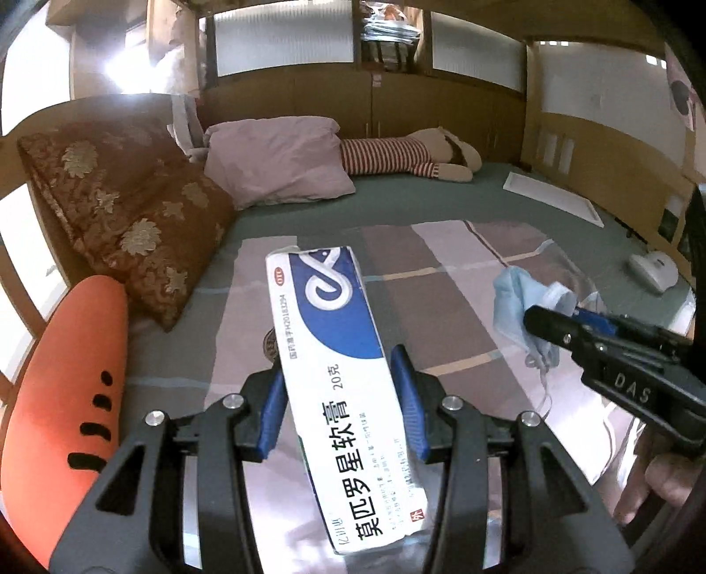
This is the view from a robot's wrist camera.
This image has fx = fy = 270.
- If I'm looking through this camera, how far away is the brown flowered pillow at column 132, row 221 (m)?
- Roughly 0.354 m.
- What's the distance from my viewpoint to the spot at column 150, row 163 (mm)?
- Roughly 411 mm.
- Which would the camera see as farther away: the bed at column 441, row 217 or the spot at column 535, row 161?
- The spot at column 535, row 161.
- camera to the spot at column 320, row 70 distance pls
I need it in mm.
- Roughly 1013 mm.
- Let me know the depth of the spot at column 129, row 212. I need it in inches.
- Roughly 13.8 in.
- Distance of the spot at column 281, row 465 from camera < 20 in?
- Yep.
